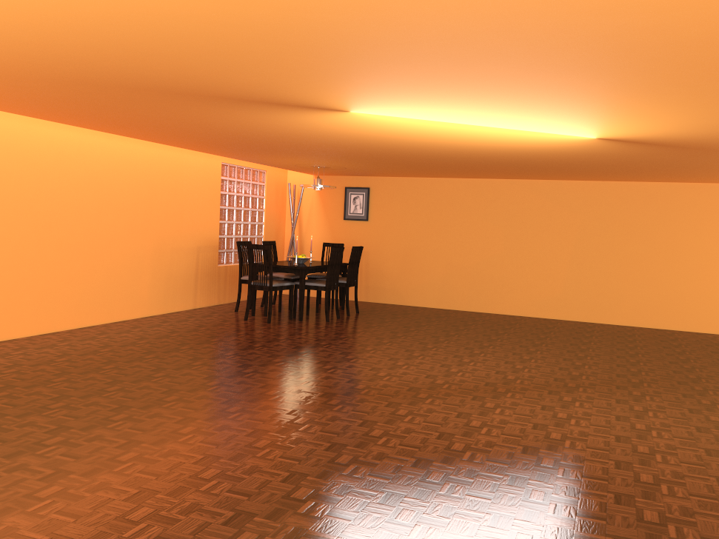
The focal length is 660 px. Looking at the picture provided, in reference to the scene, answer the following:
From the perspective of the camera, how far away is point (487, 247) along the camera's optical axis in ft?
27.5

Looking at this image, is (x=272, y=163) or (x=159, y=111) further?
(x=272, y=163)

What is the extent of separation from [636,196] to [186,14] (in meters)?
6.74

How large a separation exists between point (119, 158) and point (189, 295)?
183 cm

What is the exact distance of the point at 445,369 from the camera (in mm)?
4898

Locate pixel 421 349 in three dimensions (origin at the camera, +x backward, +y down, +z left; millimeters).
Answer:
(-5695, 690, -540)

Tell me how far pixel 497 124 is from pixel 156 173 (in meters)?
3.98

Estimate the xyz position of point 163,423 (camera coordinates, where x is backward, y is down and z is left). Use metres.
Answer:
(-3.33, 0.78, 0.99)

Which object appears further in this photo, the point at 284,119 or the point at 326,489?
the point at 284,119

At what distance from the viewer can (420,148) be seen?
551 centimetres

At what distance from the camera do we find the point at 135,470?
2703 mm

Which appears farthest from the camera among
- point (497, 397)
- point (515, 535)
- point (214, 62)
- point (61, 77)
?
point (497, 397)

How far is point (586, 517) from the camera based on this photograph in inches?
96.4

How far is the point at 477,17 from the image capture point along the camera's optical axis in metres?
2.05

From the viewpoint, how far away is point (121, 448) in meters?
2.95

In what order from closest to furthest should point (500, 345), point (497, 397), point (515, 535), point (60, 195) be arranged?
point (515, 535), point (497, 397), point (60, 195), point (500, 345)

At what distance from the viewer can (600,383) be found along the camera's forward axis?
4.69m

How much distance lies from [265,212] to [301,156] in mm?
2333

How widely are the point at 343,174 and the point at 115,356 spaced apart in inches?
184

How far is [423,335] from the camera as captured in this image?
21.2 ft

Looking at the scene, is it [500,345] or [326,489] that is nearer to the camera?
[326,489]

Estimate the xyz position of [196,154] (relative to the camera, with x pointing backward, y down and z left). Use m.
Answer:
(-7.37, -1.29, 1.83)

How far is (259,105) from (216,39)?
137cm
